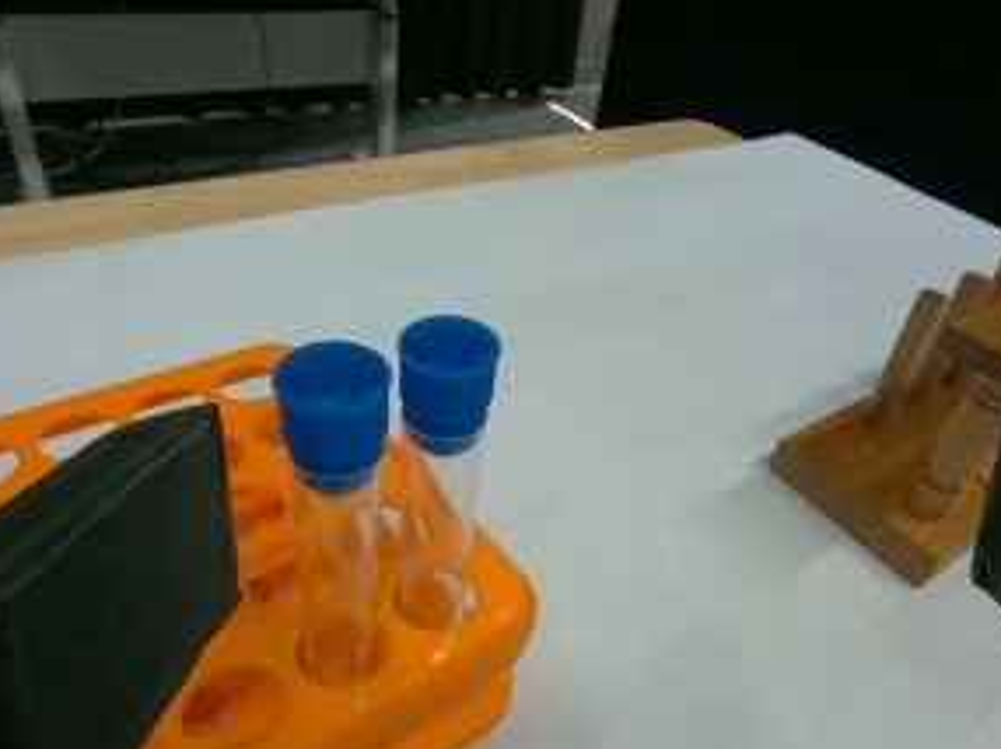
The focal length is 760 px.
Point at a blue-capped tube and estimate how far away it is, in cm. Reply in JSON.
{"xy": [446, 344], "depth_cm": 12.5}
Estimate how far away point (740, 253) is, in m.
0.437
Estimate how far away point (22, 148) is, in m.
1.404
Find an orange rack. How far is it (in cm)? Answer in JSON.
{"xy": [278, 747], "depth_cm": 13.4}
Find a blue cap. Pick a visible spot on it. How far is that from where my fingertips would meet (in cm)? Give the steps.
Where the fingertips would meet: pixel (597, 457), depth ≈ 11.4 cm
Blue cap: pixel (334, 376), depth ≈ 11.2 cm
Ahead = object depth - fingertip depth = 11.2 - 11.4 = -0.2 cm
Right of the fingertips ≈ -3.9 cm
Down from the fingertips ≈ -1.2 cm
Distance = √(ahead² + right² + down²) = √((-0.2)² + (-3.9)² + (-1.2)²) = 4.1 cm
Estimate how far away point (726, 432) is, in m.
0.304
